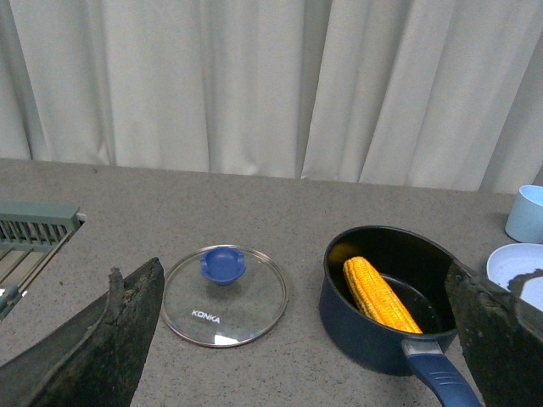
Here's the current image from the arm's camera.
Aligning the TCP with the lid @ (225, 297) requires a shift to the left.
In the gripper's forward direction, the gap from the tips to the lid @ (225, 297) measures 24.6 centimeters.
